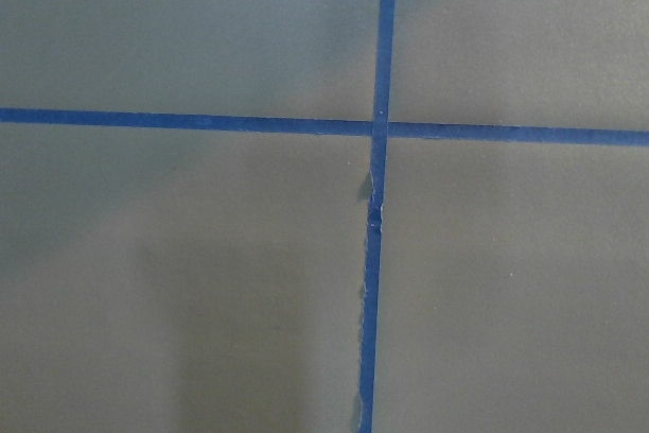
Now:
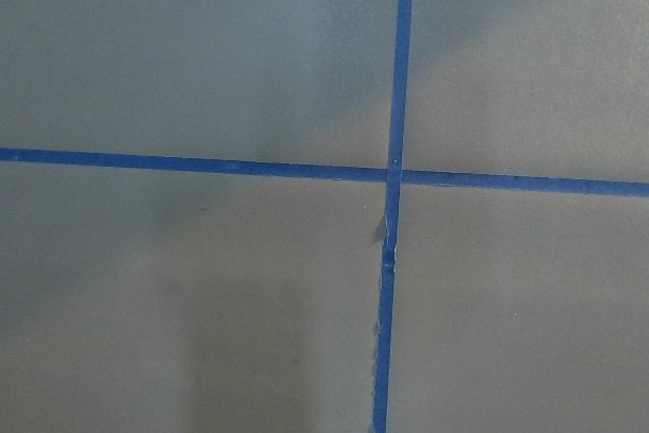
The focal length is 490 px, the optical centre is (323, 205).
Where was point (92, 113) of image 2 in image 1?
[56, 66]
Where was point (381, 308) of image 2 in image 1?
[367, 270]
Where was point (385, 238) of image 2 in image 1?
[371, 195]
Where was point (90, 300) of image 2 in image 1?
[59, 267]
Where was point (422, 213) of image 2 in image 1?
[411, 169]
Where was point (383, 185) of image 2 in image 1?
[368, 138]
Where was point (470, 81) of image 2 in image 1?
[462, 23]
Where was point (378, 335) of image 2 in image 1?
[364, 299]
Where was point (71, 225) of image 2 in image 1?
[37, 187]
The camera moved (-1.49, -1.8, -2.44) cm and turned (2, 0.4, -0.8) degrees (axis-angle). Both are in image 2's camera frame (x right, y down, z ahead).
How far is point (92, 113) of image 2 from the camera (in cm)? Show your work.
Match in image 1: (56, 66)
Lens distortion: small
With the camera's turn undone = (56, 66) rotated by (-2, -0.4, 0.8) degrees = (56, 80)
Shift in x = 56 − 92 = -36 px
Pixels from centre = 56 − 323 = -267 px
Depth = (focal length × move right − pixels from centre × move ahead) ÷ shift = (490 × (-1.49) − (-267) × (-2.44)) ÷ (-36) = (-730.1 − 651.48) ÷ (-36) = -1381.58 ÷ (-36) = 38.4 cm
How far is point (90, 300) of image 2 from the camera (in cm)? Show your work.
Match in image 1: (59, 267)
Lens distortion: small
With the camera's turn undone = (59, 267) rotated by (-2, -0.4, 0.8) degrees = (52, 281)
Shift in x = 52 − 90 = -38 px
Pixels from centre = 52 − 323 = -271 px
Depth = (focal length × move right − pixels from centre × move ahead) ÷ shift = (490 × (-1.49) − (-271) × (-2.44)) ÷ (-38) = (-730.1 − 661.24) ÷ (-38) = -1391.34 ÷ (-38) = 36.6 cm
